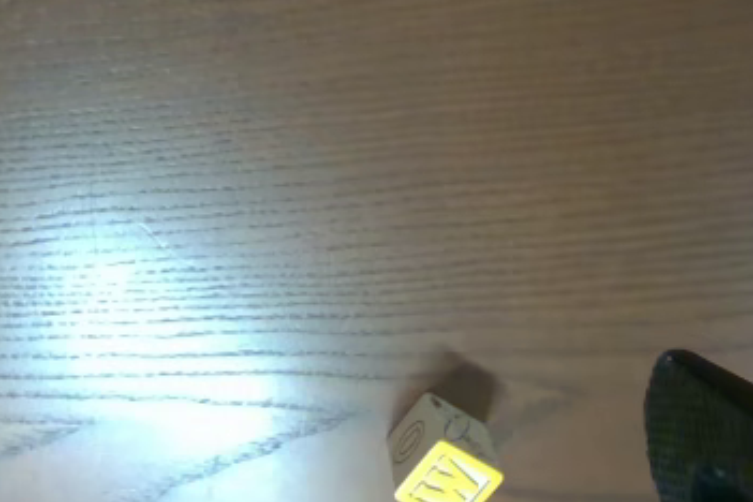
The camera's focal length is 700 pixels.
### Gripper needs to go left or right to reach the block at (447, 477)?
Right.

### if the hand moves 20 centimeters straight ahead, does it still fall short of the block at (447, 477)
No.

